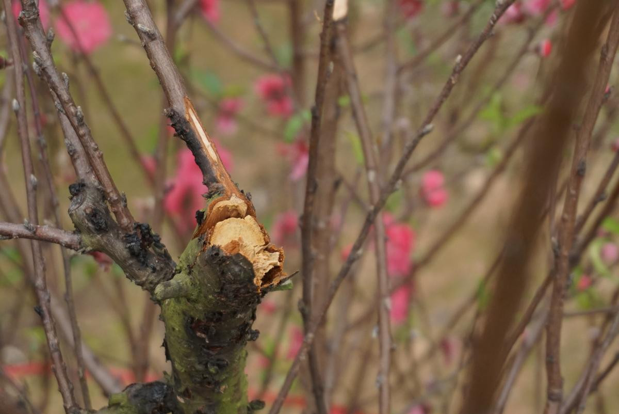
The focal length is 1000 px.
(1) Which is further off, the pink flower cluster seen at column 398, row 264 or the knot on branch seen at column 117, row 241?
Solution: the pink flower cluster
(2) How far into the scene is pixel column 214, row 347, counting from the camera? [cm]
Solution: 44.9 cm
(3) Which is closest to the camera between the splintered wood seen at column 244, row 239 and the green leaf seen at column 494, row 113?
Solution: the splintered wood
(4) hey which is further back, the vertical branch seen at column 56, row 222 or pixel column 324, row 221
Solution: pixel column 324, row 221
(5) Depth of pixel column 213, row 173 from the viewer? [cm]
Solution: 44.7 cm
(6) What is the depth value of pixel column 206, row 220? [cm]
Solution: 43.4 cm
